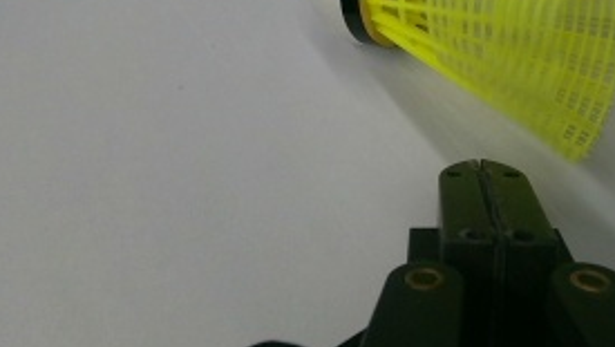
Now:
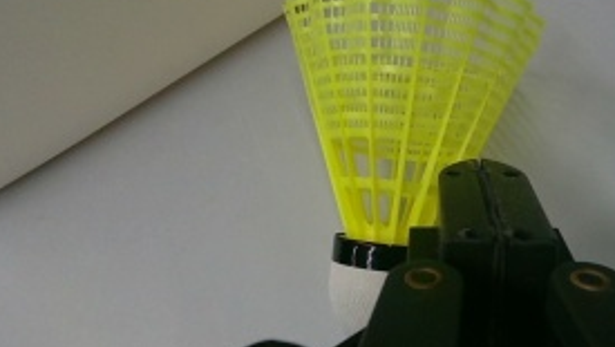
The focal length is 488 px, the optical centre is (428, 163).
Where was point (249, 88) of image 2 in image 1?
out of view
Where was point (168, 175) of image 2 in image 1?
out of view
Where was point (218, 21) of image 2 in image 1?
out of view
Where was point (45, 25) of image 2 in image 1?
out of view
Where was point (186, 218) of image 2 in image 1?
out of view
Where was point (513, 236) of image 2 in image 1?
on the gripper
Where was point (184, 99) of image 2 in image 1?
out of view
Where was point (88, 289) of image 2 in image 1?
out of view
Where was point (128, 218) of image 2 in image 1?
out of view
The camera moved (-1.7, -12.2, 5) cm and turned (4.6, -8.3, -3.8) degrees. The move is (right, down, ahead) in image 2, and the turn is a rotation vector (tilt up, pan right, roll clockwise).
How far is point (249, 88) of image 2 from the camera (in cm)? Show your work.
Match in image 1: out of view, so can't triangulate
Depth by eye ~ 17.5 cm
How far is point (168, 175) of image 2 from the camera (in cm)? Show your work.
Match in image 1: out of view, so can't triangulate
Depth by eye ~ 16.9 cm
